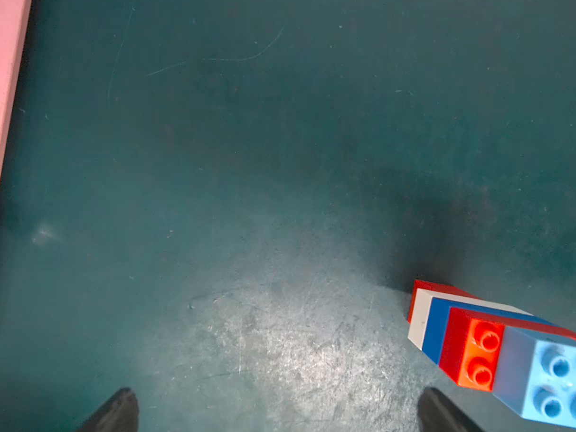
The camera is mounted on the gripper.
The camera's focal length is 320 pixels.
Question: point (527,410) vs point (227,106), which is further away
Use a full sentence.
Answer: Measured from the camera, the farther of point (527,410) and point (227,106) is point (227,106).

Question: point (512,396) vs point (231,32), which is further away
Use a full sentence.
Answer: Measured from the camera, the farther of point (512,396) and point (231,32) is point (231,32).

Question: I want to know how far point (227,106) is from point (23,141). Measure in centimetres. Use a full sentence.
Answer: The vector from point (227,106) to point (23,141) has a length of 15.4 centimetres.

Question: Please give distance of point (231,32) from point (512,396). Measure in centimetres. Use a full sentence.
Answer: The distance separating point (231,32) and point (512,396) is roughly 26.3 centimetres.

